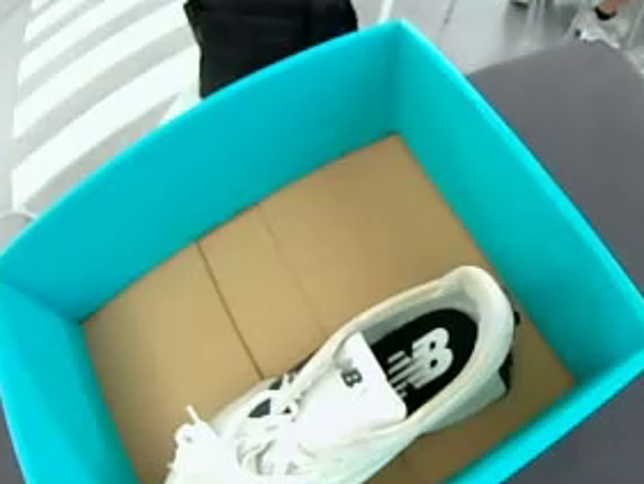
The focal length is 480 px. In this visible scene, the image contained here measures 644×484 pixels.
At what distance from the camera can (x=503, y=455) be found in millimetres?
217

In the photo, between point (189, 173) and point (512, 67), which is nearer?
point (189, 173)

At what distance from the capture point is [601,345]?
27.0 cm

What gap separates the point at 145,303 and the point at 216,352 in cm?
8.7

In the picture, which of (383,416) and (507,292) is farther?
(507,292)

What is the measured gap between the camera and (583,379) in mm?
313

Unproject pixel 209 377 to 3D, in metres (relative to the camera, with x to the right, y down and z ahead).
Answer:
(-0.097, 0.103, 0.380)

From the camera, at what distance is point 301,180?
446 mm

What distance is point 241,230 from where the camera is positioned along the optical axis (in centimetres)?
43.2

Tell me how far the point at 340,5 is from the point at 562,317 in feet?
2.272

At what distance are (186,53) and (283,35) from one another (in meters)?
1.141

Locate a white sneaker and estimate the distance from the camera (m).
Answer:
[356,393], 0.251 m

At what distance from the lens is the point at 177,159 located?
1.155 feet

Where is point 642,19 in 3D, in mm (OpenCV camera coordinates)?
(1258, -1057, 1621)

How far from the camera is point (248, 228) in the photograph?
43.2cm

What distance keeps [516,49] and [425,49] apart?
150.0 cm

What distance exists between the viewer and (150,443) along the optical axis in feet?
1.197

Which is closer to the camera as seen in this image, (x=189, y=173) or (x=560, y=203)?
(x=560, y=203)
